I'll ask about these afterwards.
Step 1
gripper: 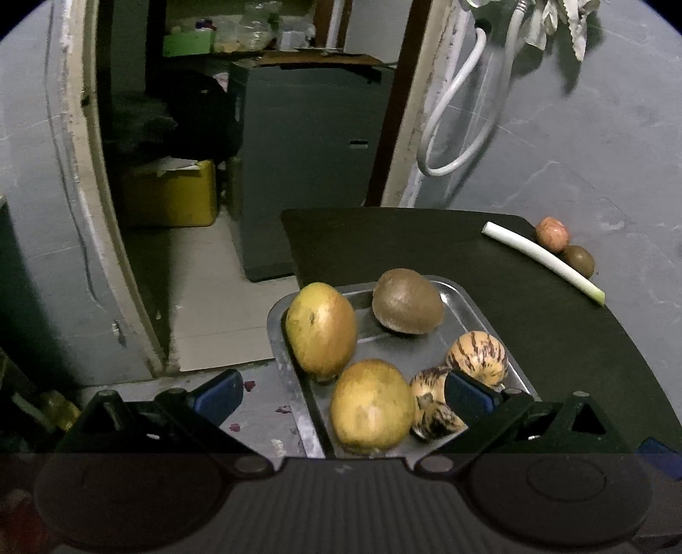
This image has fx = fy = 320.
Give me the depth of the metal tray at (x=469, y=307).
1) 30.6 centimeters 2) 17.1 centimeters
1
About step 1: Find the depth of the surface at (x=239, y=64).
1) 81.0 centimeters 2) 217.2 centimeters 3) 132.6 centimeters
1
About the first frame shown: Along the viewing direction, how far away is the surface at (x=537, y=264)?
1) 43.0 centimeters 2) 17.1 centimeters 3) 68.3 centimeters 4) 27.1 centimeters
1
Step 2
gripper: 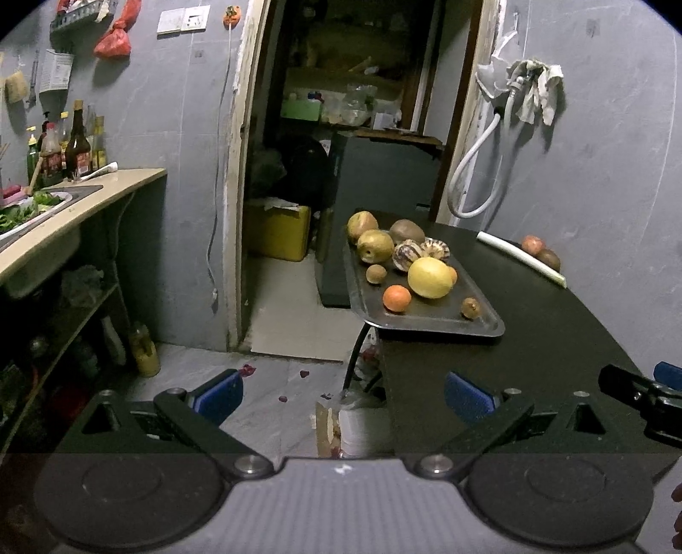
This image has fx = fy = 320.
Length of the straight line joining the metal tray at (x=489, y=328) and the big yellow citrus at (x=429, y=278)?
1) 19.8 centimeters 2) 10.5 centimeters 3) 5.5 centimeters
2
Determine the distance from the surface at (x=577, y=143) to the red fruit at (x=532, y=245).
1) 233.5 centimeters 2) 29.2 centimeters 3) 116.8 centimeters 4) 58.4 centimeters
2
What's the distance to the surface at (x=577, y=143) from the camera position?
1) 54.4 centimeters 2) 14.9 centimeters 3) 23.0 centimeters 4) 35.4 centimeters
1
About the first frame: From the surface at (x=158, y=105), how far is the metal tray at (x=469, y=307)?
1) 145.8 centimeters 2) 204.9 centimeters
1
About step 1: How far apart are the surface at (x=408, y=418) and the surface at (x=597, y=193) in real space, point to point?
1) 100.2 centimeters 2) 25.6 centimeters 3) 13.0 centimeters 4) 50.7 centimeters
4
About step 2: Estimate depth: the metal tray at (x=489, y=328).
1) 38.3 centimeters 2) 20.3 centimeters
1
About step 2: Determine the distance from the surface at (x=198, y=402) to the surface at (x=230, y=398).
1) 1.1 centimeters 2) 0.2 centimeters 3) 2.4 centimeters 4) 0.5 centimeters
3
